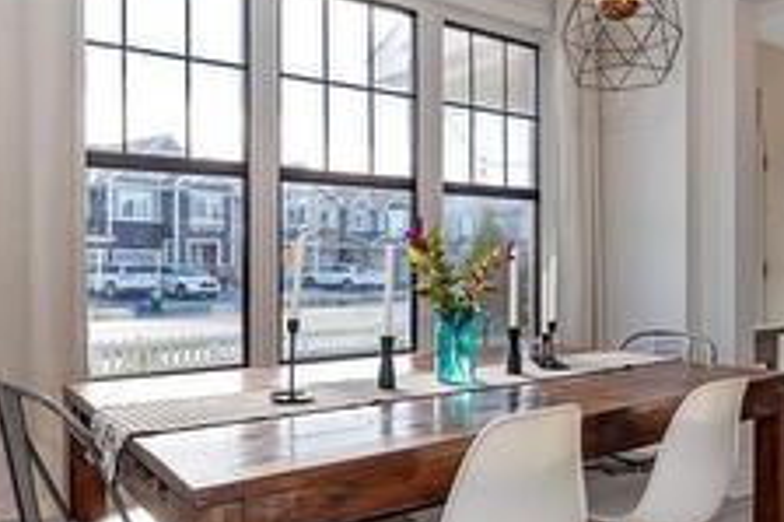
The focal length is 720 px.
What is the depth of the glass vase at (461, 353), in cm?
235.0
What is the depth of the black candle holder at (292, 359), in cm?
207.7
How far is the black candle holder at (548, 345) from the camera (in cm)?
269.7
